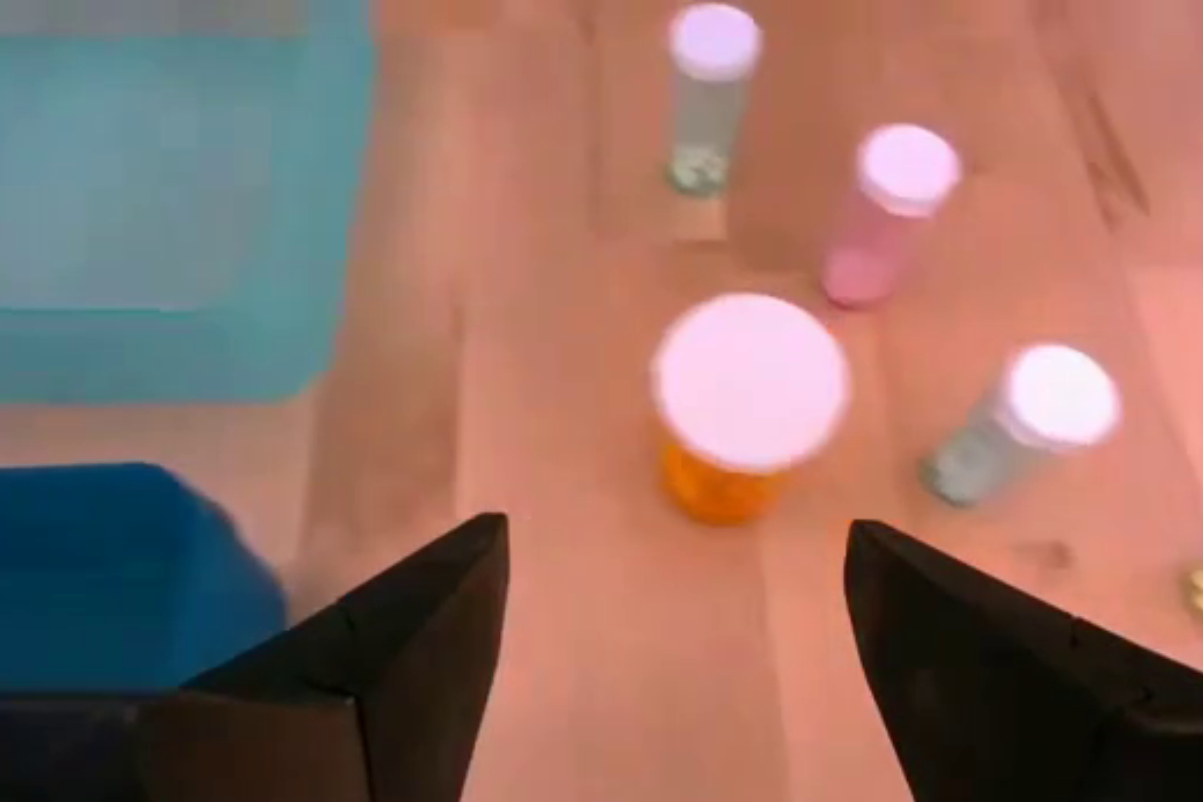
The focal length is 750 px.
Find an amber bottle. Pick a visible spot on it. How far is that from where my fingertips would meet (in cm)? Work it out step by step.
Where the fingertips would meet: pixel (680, 557), depth ≈ 11.0 cm
Amber bottle: pixel (747, 416), depth ≈ 17.7 cm
Ahead = object depth - fingertip depth = 17.7 - 11.0 = 6.7 cm
Right of the fingertips ≈ 2.2 cm
Down from the fingertips ≈ -2.1 cm
Straight-line distance = √(ahead² + right² + down²) = √(6.7² + 2.2² + (-2.1)²) = 7.4 cm
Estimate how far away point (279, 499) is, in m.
0.24
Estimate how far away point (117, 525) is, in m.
0.20
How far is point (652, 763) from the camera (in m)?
0.21
